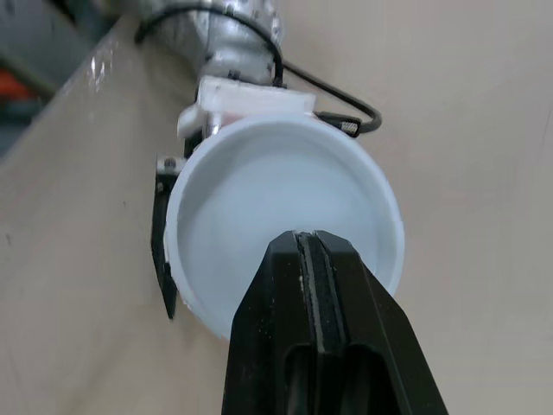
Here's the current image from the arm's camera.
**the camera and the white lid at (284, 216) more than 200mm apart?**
no

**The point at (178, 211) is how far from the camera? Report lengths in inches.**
~3.7in

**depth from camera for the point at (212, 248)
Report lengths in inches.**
~4.1in

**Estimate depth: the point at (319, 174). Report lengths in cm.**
~10.6cm

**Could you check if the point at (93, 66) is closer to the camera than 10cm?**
no

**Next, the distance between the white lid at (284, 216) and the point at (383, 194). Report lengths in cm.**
~3.1cm

